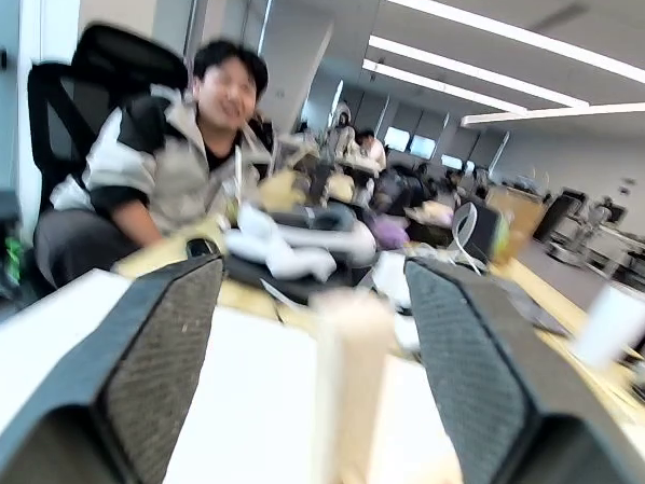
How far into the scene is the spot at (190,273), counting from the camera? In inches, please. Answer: Around 3.0 inches.
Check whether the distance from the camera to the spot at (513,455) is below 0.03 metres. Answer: No.
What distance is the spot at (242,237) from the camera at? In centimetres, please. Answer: It's roughly 67.3 centimetres from the lens.
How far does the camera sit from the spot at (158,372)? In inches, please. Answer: Maybe 2.4 inches.
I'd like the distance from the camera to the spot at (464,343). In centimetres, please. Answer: Somewhere near 6.5 centimetres.
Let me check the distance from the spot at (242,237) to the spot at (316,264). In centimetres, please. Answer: It comes to 16.7 centimetres.
